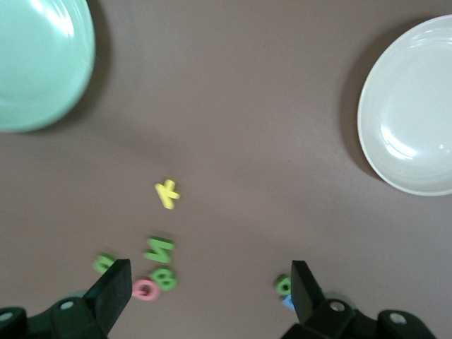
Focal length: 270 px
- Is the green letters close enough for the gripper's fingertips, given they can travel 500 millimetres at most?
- Yep.
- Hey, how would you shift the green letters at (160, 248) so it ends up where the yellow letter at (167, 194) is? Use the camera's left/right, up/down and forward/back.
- 13 millimetres to the right, 72 millimetres up, 17 millimetres back.
